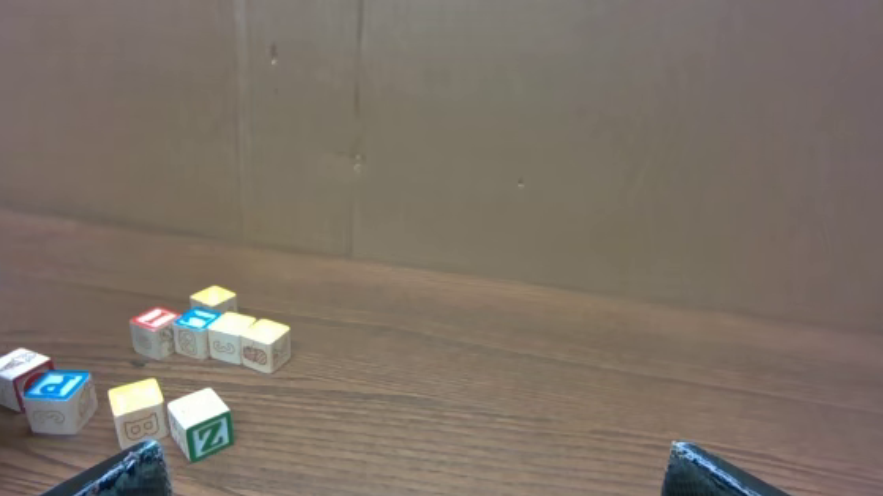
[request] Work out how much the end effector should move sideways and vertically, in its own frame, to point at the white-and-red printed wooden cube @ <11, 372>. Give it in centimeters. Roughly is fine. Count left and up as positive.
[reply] (28, -13)
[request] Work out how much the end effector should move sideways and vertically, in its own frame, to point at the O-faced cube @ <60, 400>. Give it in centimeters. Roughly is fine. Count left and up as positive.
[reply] (23, -14)
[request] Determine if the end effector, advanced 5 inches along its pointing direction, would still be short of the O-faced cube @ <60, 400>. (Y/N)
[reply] Y
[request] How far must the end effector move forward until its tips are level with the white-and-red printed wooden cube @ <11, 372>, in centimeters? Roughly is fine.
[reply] 22
